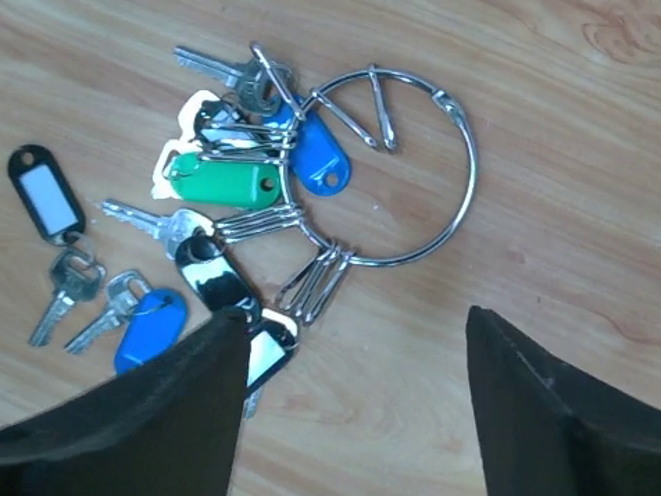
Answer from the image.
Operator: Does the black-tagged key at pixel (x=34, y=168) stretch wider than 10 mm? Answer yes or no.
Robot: Yes
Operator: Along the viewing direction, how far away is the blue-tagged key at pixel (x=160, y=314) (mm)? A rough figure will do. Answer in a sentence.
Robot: The depth at the blue-tagged key at pixel (x=160, y=314) is 267 mm.
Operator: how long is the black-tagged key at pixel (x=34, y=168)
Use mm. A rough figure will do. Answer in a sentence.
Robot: Along its longest axis, the black-tagged key at pixel (x=34, y=168) measures 48 mm.
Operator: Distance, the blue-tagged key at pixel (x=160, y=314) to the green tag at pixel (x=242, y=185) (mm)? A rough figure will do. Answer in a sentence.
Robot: Between the blue-tagged key at pixel (x=160, y=314) and the green tag at pixel (x=242, y=185), the distance is 70 mm.
